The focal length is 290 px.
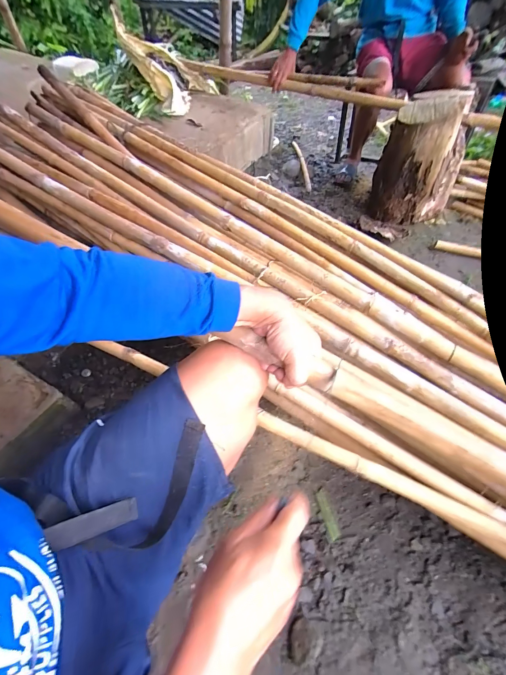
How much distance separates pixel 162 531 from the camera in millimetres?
341

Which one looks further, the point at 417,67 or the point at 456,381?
the point at 417,67

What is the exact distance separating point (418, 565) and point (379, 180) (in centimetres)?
128.9

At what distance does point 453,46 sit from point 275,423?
1610 mm

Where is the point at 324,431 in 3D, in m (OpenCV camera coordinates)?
(0.150, 0.195, 0.610)

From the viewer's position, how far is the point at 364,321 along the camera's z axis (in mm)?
619

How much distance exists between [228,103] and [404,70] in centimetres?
83.6

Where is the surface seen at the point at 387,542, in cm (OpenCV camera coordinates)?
(28.2, 42.8, 61.4)

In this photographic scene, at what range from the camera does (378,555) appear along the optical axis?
603 millimetres

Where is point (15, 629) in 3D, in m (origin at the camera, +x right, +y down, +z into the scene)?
(-0.180, 0.221, 0.222)

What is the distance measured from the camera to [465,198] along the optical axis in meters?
1.372

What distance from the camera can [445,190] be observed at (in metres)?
1.223

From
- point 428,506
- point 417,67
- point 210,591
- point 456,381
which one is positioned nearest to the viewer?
point 210,591

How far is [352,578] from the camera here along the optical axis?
1.925 feet

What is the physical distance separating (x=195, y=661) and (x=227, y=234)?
2.475 feet

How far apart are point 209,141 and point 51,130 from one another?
0.593m

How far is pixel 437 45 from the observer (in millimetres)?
1253

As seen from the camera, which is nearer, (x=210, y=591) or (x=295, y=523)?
(x=210, y=591)

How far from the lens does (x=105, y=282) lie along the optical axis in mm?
280

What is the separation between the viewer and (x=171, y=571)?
389mm

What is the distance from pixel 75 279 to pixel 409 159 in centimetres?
125.5

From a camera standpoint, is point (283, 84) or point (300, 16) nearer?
point (300, 16)

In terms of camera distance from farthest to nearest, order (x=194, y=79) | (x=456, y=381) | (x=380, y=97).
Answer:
1. (x=194, y=79)
2. (x=380, y=97)
3. (x=456, y=381)
